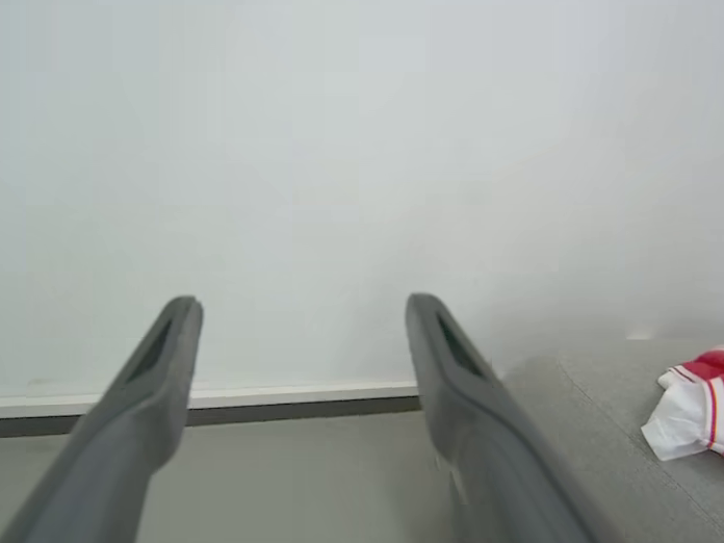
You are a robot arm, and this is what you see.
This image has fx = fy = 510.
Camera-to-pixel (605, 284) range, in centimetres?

100.3

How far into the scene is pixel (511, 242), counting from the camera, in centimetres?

83.9

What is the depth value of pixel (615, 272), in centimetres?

99.2

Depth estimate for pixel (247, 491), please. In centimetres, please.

70.8

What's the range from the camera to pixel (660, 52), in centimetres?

74.8

